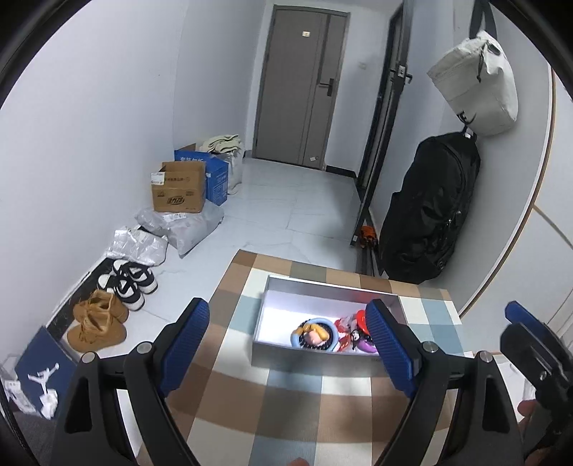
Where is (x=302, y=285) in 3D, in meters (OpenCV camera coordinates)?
(0.020, 0.051, 0.273)

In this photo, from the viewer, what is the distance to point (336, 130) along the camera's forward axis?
214.5cm

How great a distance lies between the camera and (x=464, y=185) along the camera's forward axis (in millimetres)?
373

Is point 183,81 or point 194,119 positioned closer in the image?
point 183,81

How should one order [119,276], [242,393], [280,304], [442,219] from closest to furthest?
1. [242,393]
2. [280,304]
3. [442,219]
4. [119,276]

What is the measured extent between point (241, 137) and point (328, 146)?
0.963 metres

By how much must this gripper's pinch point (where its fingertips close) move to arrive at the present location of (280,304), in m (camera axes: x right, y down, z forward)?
(-0.008, 0.047, 0.164)

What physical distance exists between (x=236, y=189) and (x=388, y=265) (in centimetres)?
131.4

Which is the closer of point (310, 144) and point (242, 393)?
point (242, 393)

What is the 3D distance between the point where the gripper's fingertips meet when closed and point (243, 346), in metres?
0.154

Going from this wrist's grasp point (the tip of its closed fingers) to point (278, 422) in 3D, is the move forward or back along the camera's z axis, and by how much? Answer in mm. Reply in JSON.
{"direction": "forward", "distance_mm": 43}

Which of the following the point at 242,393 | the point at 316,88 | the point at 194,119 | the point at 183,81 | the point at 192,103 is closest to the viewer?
the point at 242,393

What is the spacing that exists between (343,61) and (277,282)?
2.490 meters

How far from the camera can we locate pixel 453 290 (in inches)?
18.02

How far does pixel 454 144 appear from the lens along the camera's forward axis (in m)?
0.392

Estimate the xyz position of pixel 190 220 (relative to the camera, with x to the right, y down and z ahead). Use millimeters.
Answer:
(-458, -117, 987)

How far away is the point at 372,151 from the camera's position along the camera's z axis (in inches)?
75.67

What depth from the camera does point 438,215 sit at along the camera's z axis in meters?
0.435

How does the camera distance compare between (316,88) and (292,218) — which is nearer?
(292,218)

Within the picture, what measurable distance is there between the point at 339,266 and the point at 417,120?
0.840 metres

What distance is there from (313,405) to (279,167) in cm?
231.6

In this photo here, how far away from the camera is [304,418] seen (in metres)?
0.179

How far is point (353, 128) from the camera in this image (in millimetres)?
2088

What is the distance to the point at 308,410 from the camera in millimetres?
187

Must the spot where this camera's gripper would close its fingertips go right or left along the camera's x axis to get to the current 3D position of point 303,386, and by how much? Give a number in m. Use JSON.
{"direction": "right", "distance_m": 0.021}

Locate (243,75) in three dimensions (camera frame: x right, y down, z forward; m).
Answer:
(-0.411, -1.643, 1.663)

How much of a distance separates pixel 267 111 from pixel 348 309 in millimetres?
2453
